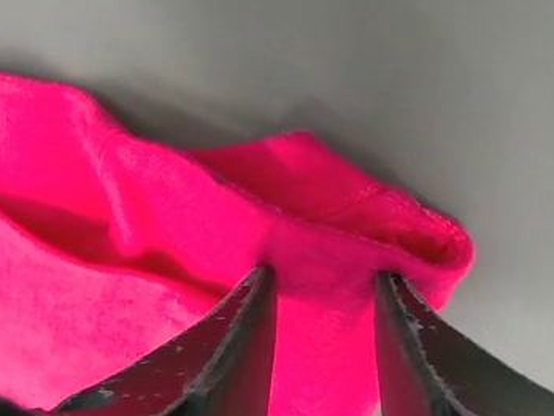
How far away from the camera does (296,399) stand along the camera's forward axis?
16.3 cm

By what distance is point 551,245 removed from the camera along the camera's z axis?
13.6 centimetres

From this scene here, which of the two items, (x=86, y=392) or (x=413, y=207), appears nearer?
(x=86, y=392)

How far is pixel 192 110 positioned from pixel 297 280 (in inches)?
1.89

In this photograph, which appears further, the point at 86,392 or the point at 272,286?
the point at 272,286

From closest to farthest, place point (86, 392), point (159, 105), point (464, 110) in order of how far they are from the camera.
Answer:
1. point (86, 392)
2. point (464, 110)
3. point (159, 105)

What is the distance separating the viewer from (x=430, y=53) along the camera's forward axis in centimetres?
12.9

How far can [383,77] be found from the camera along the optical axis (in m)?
0.14

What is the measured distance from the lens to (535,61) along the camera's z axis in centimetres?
12.3

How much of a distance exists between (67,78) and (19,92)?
12 millimetres

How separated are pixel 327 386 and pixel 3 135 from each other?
4.05 inches

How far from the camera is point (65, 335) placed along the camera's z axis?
0.579 feet

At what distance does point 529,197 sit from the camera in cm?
13.4

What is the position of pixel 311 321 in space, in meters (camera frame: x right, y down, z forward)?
(0.009, 0.028, 0.153)

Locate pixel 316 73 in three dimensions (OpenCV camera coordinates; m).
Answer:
(0.009, -0.030, 0.139)

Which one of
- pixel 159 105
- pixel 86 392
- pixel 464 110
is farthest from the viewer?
pixel 159 105

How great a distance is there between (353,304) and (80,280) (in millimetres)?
71

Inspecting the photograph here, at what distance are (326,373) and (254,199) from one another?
50mm

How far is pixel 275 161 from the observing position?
0.14 meters

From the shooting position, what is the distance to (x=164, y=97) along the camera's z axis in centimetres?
15.4

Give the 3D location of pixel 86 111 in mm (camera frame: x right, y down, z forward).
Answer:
(-45, -23, 152)

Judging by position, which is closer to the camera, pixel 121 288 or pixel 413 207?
pixel 413 207

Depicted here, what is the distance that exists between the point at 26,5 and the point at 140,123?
0.04 m
